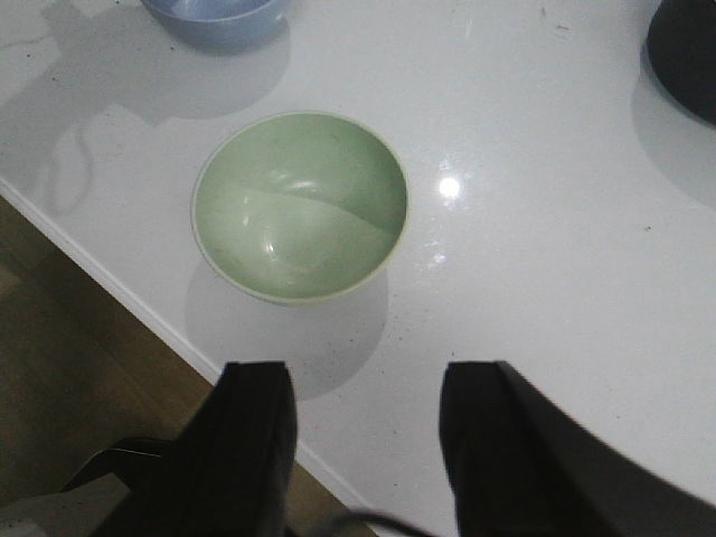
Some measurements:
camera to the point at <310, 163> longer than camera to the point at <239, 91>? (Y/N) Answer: N
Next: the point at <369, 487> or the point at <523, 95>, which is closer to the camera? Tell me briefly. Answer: Closer: the point at <369, 487>
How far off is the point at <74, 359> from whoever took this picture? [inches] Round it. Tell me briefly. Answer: Maybe 46 inches.
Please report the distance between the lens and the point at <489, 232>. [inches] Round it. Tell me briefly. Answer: 16 inches from the camera.
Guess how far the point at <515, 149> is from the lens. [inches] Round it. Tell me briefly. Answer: Approximately 17 inches.
